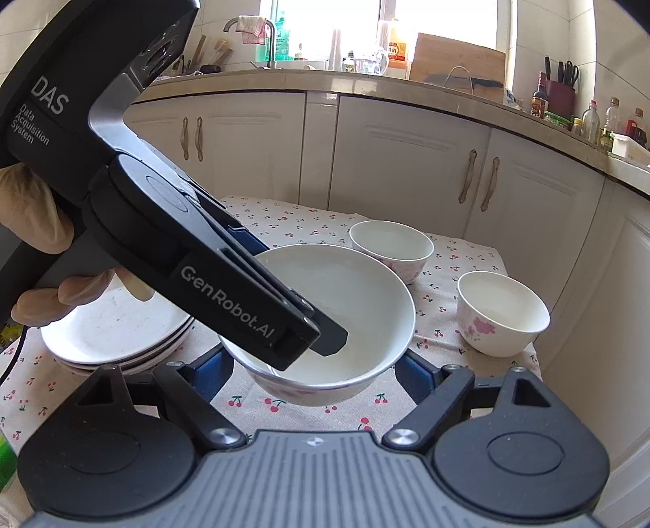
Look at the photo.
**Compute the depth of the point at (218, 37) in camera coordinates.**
40.5 in.

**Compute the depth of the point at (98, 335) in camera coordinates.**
9.7 in.

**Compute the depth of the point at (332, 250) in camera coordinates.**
7.3 in.

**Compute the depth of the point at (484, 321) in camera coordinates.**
9.6 in.

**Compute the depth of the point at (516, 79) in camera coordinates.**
30.8 in.

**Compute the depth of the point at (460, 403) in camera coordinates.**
2.9 in.

